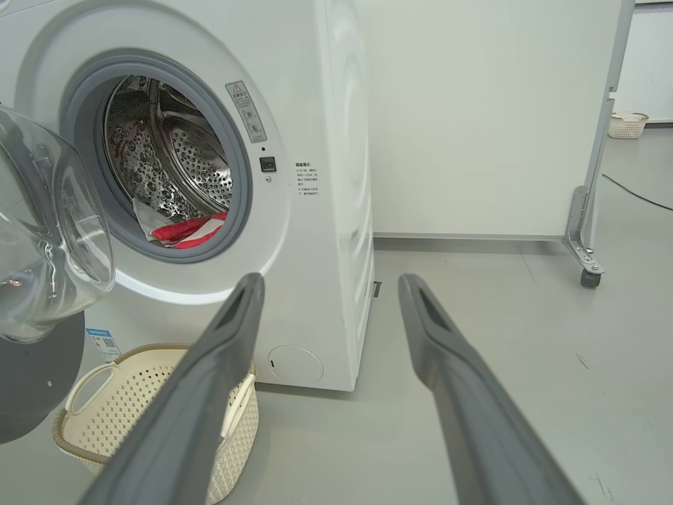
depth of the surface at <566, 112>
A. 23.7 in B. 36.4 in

B

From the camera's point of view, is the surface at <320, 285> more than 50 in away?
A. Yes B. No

B

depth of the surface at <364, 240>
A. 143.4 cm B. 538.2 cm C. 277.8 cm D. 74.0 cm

D

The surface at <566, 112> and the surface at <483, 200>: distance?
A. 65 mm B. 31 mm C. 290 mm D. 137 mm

C

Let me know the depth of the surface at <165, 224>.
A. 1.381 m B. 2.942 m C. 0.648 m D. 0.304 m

C

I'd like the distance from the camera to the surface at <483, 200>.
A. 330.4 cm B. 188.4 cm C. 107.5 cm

C

